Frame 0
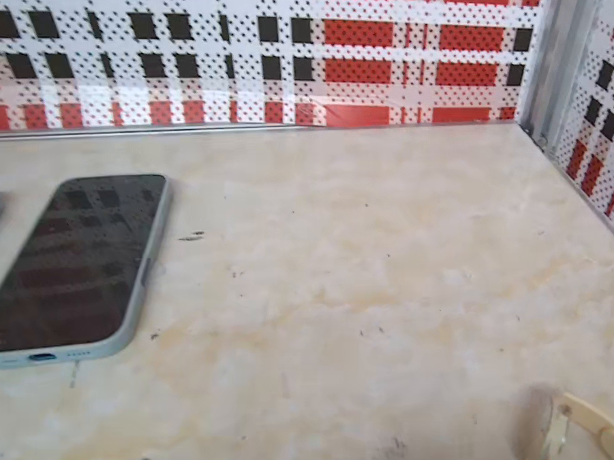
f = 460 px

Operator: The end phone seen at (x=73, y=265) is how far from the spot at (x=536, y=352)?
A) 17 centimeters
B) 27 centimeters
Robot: B)
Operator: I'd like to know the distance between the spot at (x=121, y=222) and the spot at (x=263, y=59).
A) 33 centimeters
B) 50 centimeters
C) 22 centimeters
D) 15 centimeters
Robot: C)
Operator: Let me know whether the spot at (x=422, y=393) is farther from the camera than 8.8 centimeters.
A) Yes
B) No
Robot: A)
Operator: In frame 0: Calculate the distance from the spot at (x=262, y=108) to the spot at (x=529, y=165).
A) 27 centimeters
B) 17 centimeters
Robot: A)
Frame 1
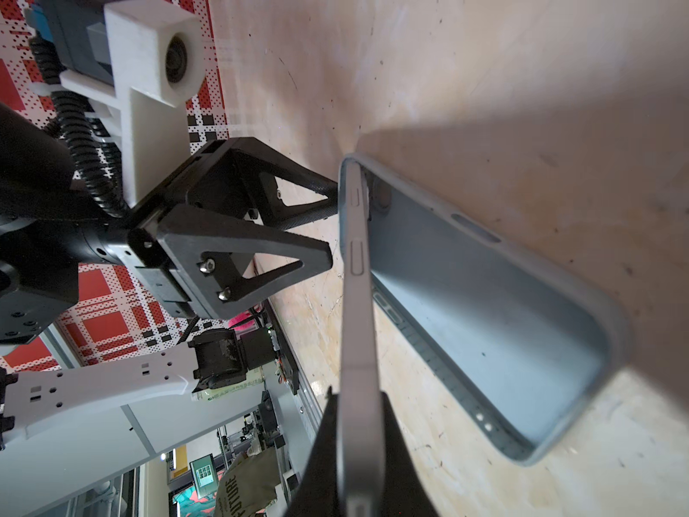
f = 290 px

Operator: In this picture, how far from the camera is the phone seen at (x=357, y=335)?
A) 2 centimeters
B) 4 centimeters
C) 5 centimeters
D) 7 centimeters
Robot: D)
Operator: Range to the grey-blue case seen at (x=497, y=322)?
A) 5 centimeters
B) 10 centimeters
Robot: B)
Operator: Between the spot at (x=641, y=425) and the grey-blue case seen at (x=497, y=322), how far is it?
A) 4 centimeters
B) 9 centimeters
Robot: A)
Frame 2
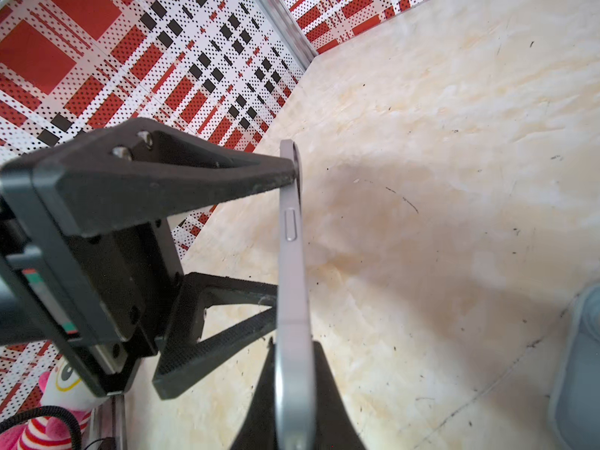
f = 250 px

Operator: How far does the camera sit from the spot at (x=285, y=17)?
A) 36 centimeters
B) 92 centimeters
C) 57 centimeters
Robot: C)
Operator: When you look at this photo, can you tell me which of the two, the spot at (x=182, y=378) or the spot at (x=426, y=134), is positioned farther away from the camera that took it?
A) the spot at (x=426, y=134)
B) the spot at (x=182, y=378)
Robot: A)
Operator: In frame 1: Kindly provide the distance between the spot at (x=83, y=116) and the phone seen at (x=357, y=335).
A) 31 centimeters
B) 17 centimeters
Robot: B)
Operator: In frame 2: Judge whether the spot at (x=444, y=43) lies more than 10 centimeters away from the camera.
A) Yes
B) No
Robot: A)
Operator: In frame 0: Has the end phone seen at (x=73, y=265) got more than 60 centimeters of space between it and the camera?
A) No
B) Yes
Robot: A)
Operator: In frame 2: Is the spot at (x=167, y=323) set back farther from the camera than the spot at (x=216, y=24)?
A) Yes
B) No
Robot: B)
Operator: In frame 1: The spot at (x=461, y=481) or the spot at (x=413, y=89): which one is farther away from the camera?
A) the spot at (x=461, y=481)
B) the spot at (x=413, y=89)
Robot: A)
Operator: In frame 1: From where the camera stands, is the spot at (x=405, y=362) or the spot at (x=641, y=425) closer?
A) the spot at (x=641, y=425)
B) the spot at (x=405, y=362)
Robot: A)
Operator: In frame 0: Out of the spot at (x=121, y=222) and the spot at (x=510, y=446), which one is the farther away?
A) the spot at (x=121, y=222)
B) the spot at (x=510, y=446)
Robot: A)
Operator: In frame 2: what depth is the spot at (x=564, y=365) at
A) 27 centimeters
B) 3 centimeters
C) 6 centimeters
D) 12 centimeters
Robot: D)
